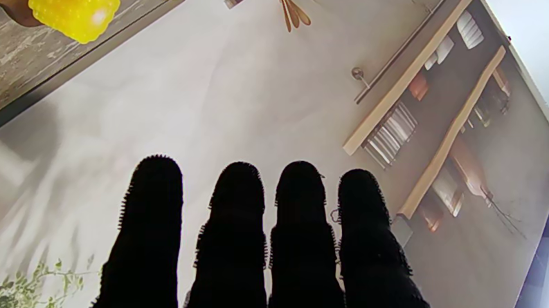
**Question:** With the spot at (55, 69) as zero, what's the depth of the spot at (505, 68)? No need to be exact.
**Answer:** 21 in

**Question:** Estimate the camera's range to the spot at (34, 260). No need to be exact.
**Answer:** 22 in

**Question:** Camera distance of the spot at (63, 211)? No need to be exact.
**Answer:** 22 in

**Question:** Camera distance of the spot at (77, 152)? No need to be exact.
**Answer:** 23 in

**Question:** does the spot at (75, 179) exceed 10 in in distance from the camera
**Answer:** Yes

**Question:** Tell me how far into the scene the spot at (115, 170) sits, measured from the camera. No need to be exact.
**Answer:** 24 in

